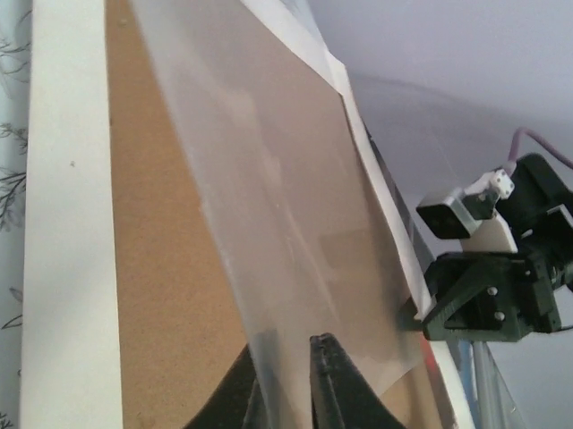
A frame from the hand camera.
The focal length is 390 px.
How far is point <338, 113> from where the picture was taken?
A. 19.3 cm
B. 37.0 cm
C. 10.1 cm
B
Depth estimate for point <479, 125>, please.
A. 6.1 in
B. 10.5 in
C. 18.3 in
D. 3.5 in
C
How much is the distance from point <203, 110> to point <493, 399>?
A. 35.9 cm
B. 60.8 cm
B
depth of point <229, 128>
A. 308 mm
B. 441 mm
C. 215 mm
C
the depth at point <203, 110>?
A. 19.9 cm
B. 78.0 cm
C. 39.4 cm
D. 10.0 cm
A
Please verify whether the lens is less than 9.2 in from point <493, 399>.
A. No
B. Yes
A
